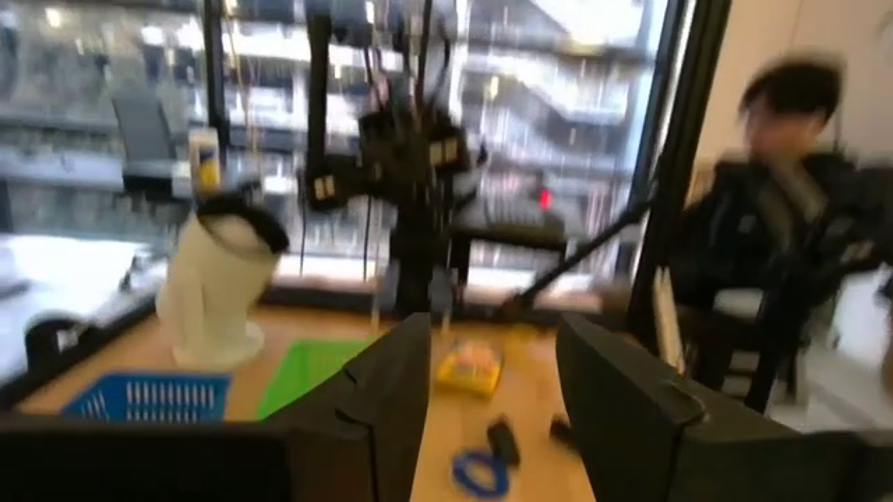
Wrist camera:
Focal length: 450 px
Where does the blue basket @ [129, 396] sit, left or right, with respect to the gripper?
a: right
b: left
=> b: left
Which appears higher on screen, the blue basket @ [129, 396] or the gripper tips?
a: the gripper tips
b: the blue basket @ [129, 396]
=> a: the gripper tips
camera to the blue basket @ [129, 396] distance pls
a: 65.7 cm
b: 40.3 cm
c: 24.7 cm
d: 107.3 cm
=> b: 40.3 cm
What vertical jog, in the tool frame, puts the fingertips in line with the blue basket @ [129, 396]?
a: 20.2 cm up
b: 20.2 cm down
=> b: 20.2 cm down
